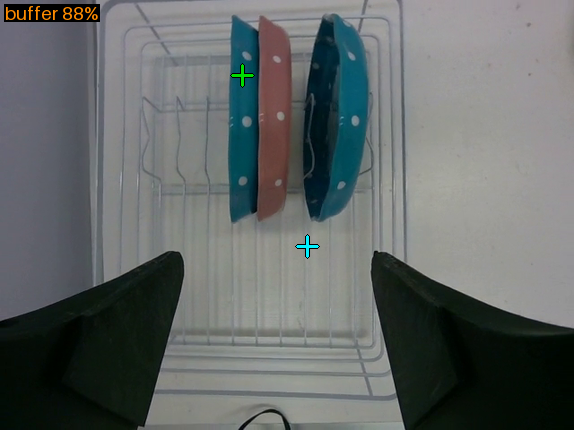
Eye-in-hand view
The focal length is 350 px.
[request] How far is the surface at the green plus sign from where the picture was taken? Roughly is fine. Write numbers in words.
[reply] Twenty-six centimetres.
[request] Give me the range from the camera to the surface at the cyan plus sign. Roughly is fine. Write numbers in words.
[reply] Forty-four centimetres.
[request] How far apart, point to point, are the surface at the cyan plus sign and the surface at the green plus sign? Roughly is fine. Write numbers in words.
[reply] Twenty-four centimetres.
